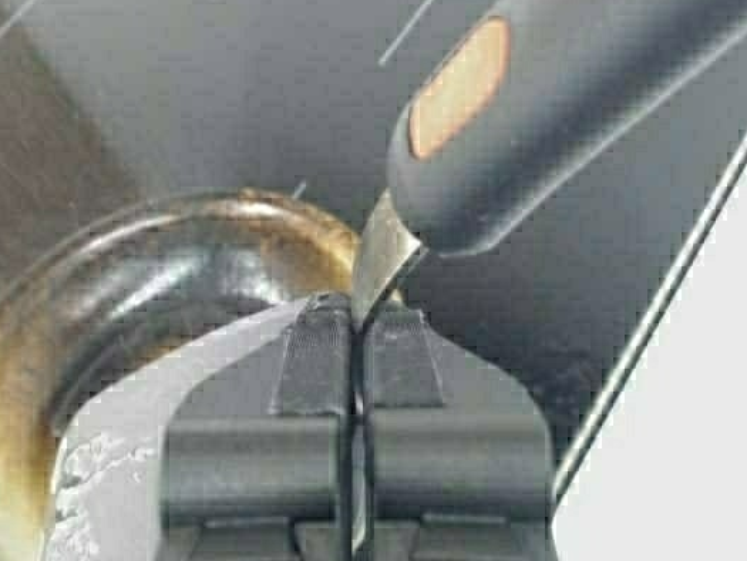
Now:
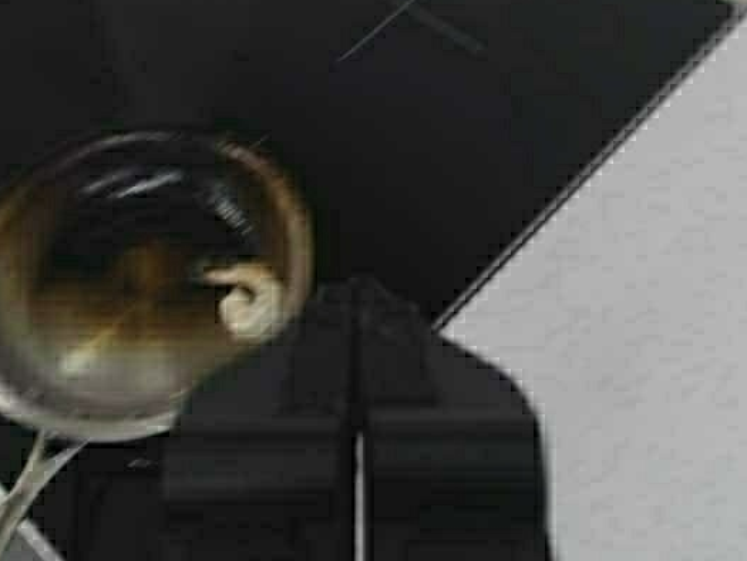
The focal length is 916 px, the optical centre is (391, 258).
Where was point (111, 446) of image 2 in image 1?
out of view
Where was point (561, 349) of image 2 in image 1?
out of view
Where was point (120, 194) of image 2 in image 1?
[123, 307]
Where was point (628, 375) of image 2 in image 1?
out of view
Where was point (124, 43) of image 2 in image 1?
[102, 115]
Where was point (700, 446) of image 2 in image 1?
out of view
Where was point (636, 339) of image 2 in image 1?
out of view
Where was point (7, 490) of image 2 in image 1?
out of view
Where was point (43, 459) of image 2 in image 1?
out of view
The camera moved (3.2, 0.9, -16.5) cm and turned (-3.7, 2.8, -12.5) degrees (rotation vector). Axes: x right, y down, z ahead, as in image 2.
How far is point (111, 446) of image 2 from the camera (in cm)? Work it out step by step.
In image 1: out of view, so can't triangulate
Depth by eye ~ 49.1 cm
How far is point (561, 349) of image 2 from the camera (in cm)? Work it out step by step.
In image 1: out of view, so can't triangulate
Depth by eye ~ 51.4 cm
